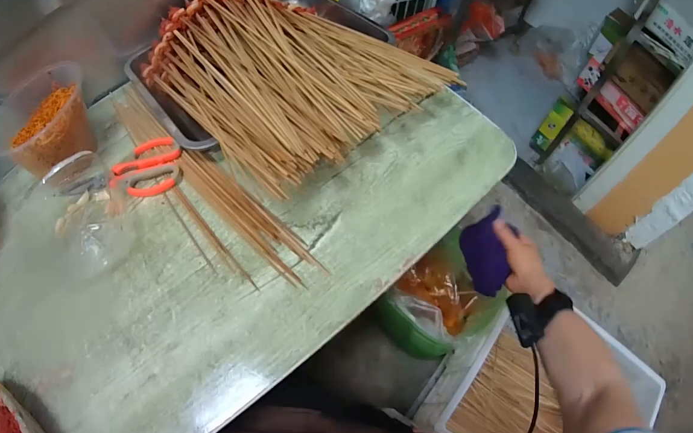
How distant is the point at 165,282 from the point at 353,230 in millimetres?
232

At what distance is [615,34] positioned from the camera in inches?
55.44

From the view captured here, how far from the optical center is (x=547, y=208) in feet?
3.855

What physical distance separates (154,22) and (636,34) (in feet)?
4.456

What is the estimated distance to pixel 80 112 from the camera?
40.5 cm

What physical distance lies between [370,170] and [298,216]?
11.6cm

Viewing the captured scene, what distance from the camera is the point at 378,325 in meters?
0.864

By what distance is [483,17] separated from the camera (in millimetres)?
1618

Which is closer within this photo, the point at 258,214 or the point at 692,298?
the point at 258,214

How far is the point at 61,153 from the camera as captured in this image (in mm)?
389

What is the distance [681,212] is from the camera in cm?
83.6

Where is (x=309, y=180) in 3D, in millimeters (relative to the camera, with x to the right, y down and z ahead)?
(-48, -46, 470)

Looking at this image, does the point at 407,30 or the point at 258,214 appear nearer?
the point at 258,214

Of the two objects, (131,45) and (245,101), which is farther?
(131,45)

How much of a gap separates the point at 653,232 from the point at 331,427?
123.2cm

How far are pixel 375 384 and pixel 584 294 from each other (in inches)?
29.55

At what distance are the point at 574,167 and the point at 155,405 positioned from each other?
173.3cm

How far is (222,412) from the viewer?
330 mm

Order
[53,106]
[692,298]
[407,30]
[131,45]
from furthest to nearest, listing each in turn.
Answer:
[692,298]
[407,30]
[131,45]
[53,106]

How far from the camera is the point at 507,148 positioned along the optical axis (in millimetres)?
533

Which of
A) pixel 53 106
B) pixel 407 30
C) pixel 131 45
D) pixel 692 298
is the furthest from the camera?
pixel 692 298

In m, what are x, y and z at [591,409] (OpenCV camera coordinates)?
(0.258, 0.202, 0.289)

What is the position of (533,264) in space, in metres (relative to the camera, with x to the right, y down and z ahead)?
(0.272, 0.069, 0.490)
